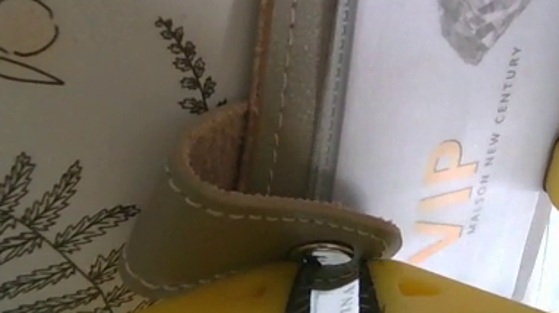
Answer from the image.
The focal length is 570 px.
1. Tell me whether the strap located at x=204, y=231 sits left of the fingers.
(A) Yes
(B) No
A
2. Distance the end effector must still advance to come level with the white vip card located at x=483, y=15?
0.015 metres
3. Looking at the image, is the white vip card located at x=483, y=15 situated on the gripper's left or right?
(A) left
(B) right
B
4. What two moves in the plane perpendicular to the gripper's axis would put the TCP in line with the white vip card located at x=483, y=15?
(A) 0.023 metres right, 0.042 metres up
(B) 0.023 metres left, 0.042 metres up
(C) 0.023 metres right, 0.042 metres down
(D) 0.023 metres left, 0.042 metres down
A
